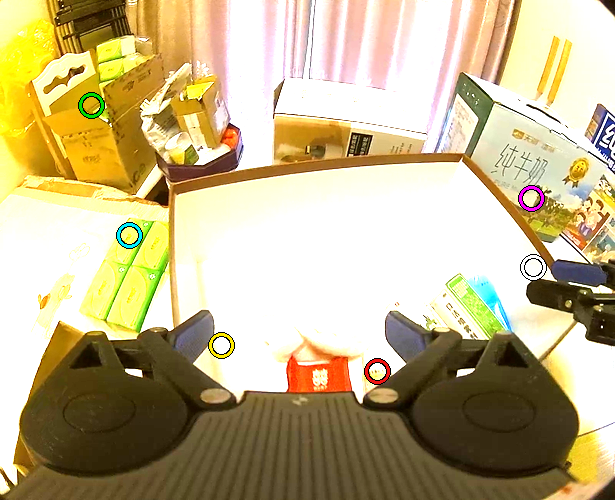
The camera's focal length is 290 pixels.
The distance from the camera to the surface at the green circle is 788 millimeters.
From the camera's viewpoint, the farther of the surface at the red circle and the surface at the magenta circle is the surface at the magenta circle.
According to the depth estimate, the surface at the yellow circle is 260 millimeters from the camera.
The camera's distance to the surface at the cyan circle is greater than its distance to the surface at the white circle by 333 millimeters.
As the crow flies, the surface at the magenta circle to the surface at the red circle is 351 millimeters.
